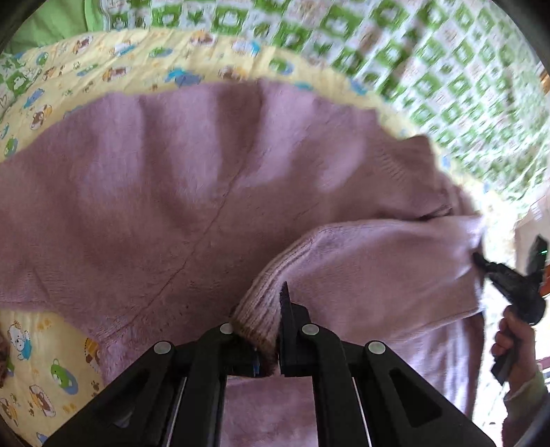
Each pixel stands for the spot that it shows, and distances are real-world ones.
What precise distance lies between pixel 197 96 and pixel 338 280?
0.166 meters

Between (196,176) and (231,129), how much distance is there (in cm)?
4.2

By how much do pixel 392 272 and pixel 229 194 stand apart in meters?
0.149

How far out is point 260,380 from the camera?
0.355ft

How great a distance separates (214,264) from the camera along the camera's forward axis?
0.395ft

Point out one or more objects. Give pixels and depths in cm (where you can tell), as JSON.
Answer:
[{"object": "yellow bear-print sheet", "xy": [56, 374]}, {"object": "fuzzy pink knit sweater", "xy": [161, 192], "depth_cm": 11.9}]

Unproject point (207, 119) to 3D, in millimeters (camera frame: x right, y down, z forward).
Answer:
(-47, -73, 133)

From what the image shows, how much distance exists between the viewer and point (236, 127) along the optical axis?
0.138 metres

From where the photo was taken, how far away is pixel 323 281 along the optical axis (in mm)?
136

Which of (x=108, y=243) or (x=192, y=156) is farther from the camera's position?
(x=192, y=156)

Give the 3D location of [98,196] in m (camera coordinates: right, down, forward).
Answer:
(-0.107, -0.017, 0.098)

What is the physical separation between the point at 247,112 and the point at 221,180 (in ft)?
0.173

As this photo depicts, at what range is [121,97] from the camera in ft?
0.316

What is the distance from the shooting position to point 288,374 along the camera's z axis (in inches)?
2.54

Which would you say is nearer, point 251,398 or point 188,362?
point 188,362

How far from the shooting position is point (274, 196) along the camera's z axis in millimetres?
141

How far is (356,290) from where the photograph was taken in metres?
0.146
